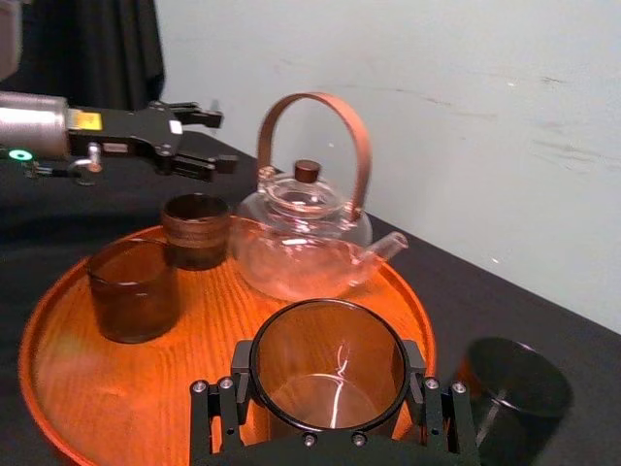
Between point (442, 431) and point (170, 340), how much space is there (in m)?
0.24

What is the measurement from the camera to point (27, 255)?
39.8cm

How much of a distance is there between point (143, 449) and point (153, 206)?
0.37m

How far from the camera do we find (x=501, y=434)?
240 millimetres

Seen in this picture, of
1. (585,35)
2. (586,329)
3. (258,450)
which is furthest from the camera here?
(586,329)

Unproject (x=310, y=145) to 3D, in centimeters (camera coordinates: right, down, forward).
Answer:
(-0.3, -16.3, 66.5)

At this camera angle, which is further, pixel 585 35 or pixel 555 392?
pixel 585 35

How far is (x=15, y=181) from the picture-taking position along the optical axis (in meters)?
0.56

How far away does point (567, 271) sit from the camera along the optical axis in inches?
16.59

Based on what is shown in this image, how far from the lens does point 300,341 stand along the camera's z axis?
194mm

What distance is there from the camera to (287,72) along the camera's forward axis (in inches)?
26.09

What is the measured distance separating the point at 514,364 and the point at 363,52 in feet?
1.48

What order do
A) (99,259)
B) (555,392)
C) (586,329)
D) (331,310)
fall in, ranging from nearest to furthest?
(331,310) → (555,392) → (99,259) → (586,329)

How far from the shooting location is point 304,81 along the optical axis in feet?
2.09

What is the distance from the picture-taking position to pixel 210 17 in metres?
0.79

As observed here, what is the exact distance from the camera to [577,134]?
1.258 ft

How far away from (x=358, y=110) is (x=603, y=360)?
42.8 cm

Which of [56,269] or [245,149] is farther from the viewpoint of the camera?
[245,149]

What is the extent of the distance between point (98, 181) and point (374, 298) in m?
0.47

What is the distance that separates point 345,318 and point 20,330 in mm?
283

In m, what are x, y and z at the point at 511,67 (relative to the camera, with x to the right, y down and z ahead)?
(0.216, -0.186, 0.411)

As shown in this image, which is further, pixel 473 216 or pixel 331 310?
pixel 473 216

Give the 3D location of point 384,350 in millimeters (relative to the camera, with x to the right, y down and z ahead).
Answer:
(34, 53, 181)
